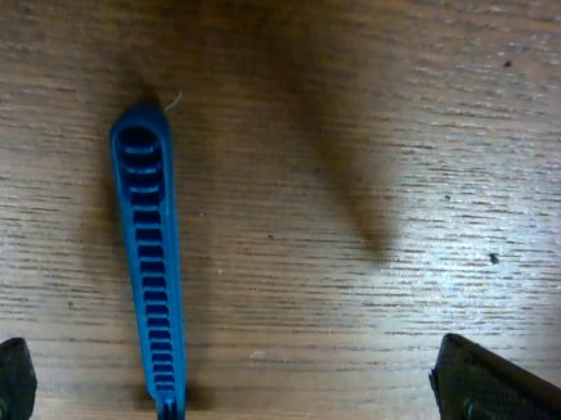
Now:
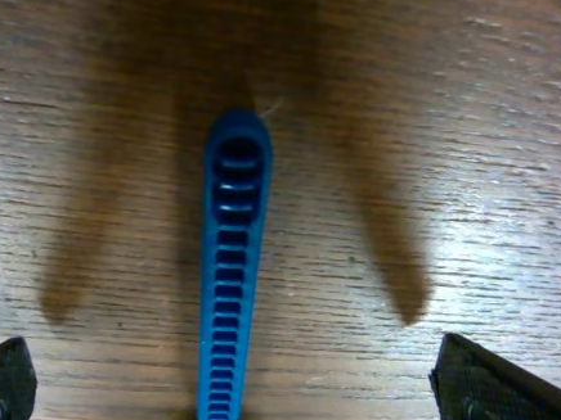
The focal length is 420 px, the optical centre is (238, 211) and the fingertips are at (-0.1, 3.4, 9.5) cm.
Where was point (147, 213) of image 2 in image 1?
[81, 200]
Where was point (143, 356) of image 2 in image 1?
[96, 334]
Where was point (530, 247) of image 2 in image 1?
[434, 220]
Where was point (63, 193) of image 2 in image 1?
[4, 184]
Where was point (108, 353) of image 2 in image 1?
[64, 332]
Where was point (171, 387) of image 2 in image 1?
[127, 363]
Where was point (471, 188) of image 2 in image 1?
[369, 167]
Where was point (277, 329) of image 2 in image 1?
[213, 305]
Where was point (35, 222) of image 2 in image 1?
out of view
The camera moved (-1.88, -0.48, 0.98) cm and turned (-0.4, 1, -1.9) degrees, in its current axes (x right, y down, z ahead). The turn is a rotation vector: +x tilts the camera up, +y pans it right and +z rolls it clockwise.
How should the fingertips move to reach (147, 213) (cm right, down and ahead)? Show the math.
Match in image 1: (81, 200)
Lens distortion: small
Corrected for the turn = (81, 200) rotated by (0.4, -1, 1.9) degrees = (73, 192)
Parallax in x = 73 − 147 = -74 px
Pixels from centre = 73 − 238 = -165 px
Depth = (focal length × move right − pixels from centre × move ahead) ÷ parallax = (420 × (-1.88) − (-165) × 0.98) ÷ (-74) = (-789.6 − (-161.7)) ÷ (-74) = -627.9 ÷ (-74) = 8.5 cm
Right of the camera = (x − centre x) × depth ÷ focal length = (147 − 238) × 8.5 ÷ 420 = -1.8 cm
Down from the camera = (y − centre y) × depth ÷ focal length = (213 − 211) × 8.5 ÷ 420 = 0.0 cm
Offset = (right, down, depth) − fingertips = (-1.8, 0.0, 8.5) − (-0.1, 3.4, 9.5) = (-1.7, -3.4, -1.0) cm
Between the fingers? no
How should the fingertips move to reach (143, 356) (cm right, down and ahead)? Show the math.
Match in image 1: (96, 334)
Lens distortion: small
Corrected for the turn = (96, 334) rotated by (0.4, -1, 1.9) degrees = (84, 327)
Parallax in x = 84 − 143 = -59 px
Pixels from centre = 84 − 238 = -154 px
Depth = (focal length × move right − pixels from centre × move ahead) ÷ parallax = (420 × (-1.88) − (-154) × 0.98) ÷ (-59) = (-789.6 − (-150.92)) ÷ (-59) = -638.68 ÷ (-59) = 10.8 cm
Right of the camera = (x − centre x) × depth ÷ focal length = (143 − 238) × 10.8 ÷ 420 = -2.4 cm
Down from the camera = (y − centre y) × depth ÷ focal length = (356 − 211) × 10.8 ÷ 420 = 3.7 cm
Offset = (right, down, depth) − fingertips = (-2.4, 3.7, 10.8) − (-0.1, 3.4, 9.5) = (-2.3, 0.3, 1.3) cm
Between the fingers? maybe
